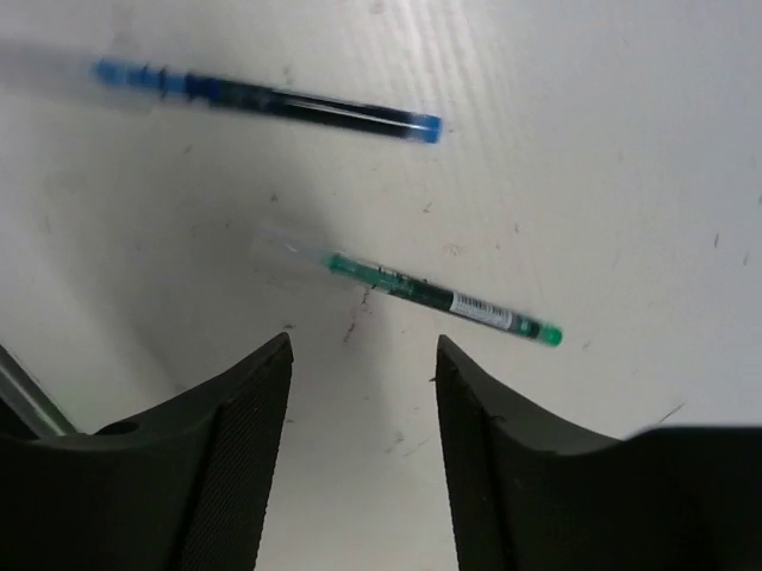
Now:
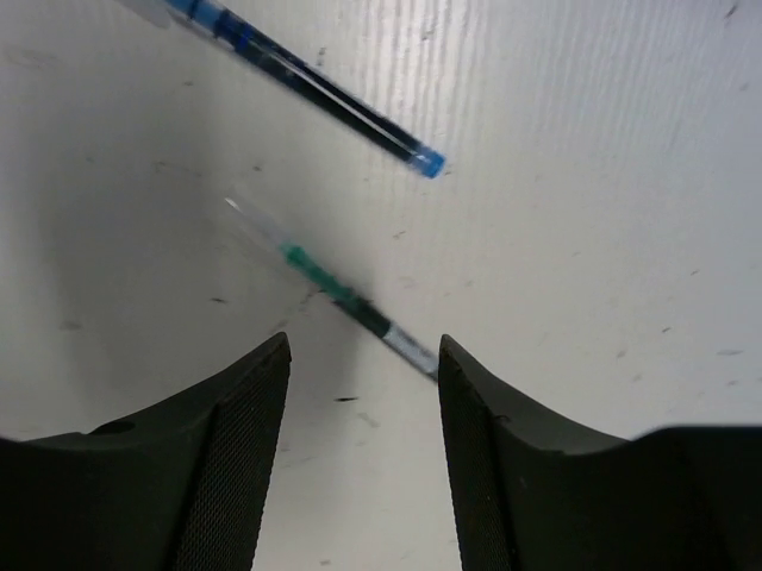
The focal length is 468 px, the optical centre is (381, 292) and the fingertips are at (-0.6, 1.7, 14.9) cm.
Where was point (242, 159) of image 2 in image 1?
[258, 196]
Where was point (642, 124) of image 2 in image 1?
out of view
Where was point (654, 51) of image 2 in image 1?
out of view
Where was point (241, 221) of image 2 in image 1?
[278, 251]
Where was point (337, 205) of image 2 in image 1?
[357, 202]
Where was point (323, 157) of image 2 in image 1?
[326, 164]
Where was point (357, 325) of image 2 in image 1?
[423, 306]
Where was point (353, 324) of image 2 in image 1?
[419, 307]
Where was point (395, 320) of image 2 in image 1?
[456, 289]
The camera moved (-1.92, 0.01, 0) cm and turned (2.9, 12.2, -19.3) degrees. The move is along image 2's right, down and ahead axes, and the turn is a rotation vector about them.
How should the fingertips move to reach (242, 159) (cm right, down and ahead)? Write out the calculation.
In image 1: (258, 196)
Lens distortion: small
Corrected for the turn = (258, 196) rotated by (-2.9, -12.2, 19.3) degrees = (186, 159)
Disparity in x = 186 − 242 = -56 px
Pixels from centre = 186 − 381 = -195 px
Depth = (focal length × move right − pixels from centre × move ahead) ÷ disparity = (468 × (-1.92) − (-195) × 0) ÷ (-56) = (-898.56 − 0) ÷ (-56) = -898.56 ÷ (-56) = 16.0 cm
Right of the camera = (x − centre x) × depth ÷ focal length = (242 − 381) × 16.0 ÷ 468 = -4.8 cm
Down from the camera = (y − centre y) × depth ÷ focal length = (159 − 292) × 16.0 ÷ 468 = -4.5 cm
Offset = (right, down, depth) − fingertips = (-4.8, -4.5, 16.0) − (-0.6, 1.7, 14.9) = (-4.2, -6.2, 1.1) cm
Between the fingers? no
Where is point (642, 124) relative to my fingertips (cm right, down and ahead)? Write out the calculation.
In image 1: out of view, so can't triangulate
Depth by eye ≈ 18.2 cm
Right of the camera ≈ 10.3 cm
Down from the camera ≈ -6.6 cm
Offset = (right, down, depth) − fingertips = (10.3, -6.6, 18.2) − (-0.6, 1.7, 14.9) = (10.9, -8.3, 3.3) cm
Between the fingers? no
